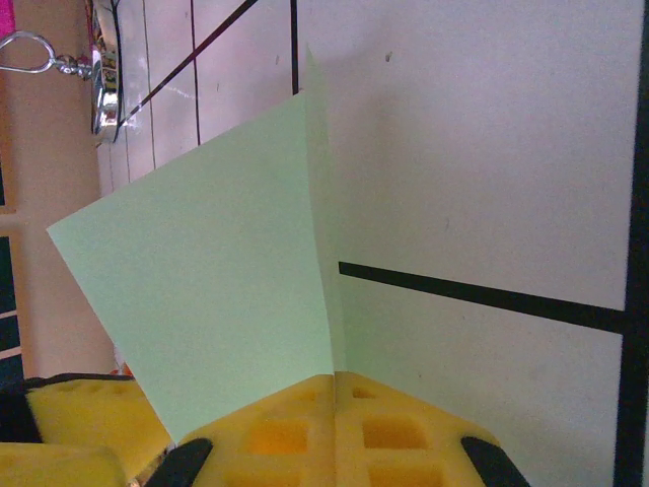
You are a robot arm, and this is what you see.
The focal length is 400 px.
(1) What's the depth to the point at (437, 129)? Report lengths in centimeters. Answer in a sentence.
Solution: From where the picture was taken, the point at (437, 129) is about 9.2 cm away.
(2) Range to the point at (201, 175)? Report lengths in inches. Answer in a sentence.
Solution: The distance from the camera to the point at (201, 175) is 4.7 in.
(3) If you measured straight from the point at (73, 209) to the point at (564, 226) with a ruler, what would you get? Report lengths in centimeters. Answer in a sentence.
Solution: In the real scene, the point at (73, 209) and the point at (564, 226) are separated by 64.5 cm, point to point.
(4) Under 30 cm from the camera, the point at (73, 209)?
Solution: No.
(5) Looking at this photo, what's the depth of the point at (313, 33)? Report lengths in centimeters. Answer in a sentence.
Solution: Looking through the camera, the point at (313, 33) is about 12.6 cm away.
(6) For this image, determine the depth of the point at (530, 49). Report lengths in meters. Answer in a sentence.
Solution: In this image, the depth of the point at (530, 49) is roughly 0.073 m.
